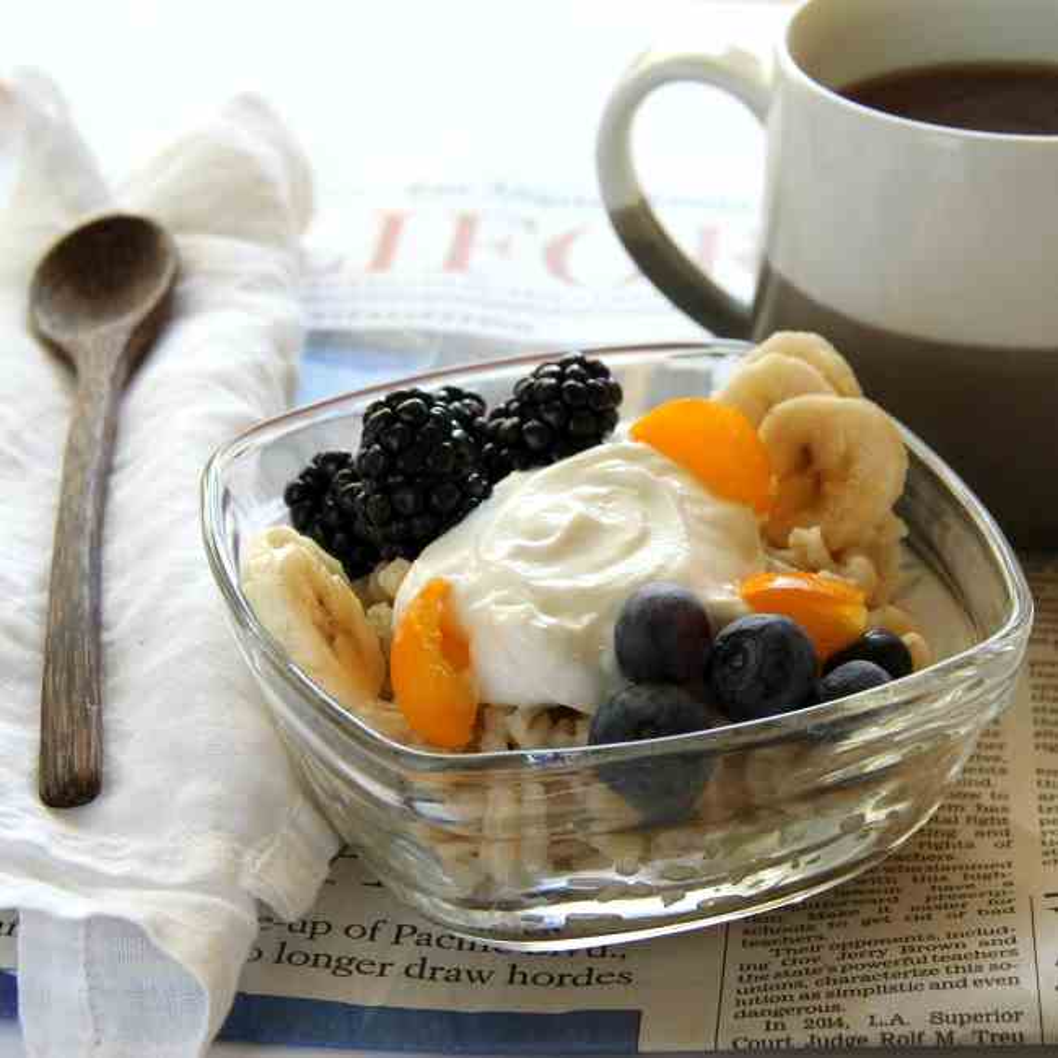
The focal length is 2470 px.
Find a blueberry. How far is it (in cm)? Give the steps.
Position in the image: (653, 723)
Edges: (640, 684), (669, 817)
Apparent size = sqrt((669 - 640)**2 + (817 - 684)**2) = 136 px
Actual size ~ 1.9 cm
Distance = focal length * actual size / apparent size = 2470 * 1.9 / 136 = 34.5 cm
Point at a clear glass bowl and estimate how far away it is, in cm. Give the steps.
Position in the image: (560, 804)
Edges: (274, 713), (970, 739)
Apparent size = sqrt((970 - 274)**2 + (739 - 713)**2) = 696 px
Actual size ~ 9.8 cm
Distance = focal length * actual size / apparent size = 2470 * 9.8 / 696 = 34.8 cm
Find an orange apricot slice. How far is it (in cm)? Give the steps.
Position in the image: (433, 669)
Edges: (427, 583), (445, 747)
Apparent size = sqrt((445 - 427)**2 + (747 - 583)**2) = 165 px
Actual size ~ 2.4 cm
Distance = focal length * actual size / apparent size = 2470 * 2.4 / 165 = 35.9 cm
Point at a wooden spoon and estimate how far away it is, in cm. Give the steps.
Position in the image: (103, 352)
Edges: (59, 806), (113, 215)
Apparent size = sqrt((113 - 59)**2 + (806 - 215)**2) = 593 px
Actual size ~ 10.9 cm
Distance = focal length * actual size / apparent size = 2470 * 10.9 / 593 = 45.4 cm
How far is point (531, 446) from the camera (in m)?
0.393
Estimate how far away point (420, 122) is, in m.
0.611
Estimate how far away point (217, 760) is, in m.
0.373
